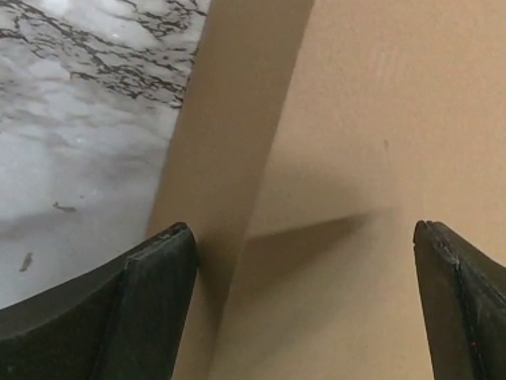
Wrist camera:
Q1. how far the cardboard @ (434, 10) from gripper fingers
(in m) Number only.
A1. 0.076

